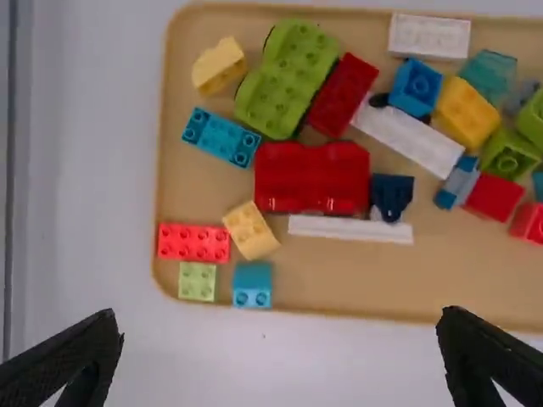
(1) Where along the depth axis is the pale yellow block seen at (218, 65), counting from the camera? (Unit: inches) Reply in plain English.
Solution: The distance between the camera and the pale yellow block seen at (218, 65) comes out to 10.6 inches.
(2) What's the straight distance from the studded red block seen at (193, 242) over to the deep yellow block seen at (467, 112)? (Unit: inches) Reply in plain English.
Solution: The actual distance between the studded red block seen at (193, 242) and the deep yellow block seen at (467, 112) is close to 10.1 inches.
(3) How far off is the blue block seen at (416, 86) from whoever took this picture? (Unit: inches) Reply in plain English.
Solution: The depth of the blue block seen at (416, 86) is 10.4 inches.
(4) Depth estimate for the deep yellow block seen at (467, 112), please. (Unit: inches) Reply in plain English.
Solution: The deep yellow block seen at (467, 112) lies at roughly 10.6 inches from the camera.
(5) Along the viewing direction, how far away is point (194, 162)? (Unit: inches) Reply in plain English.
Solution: The z-distance from the camera to point (194, 162) is 12.0 inches.
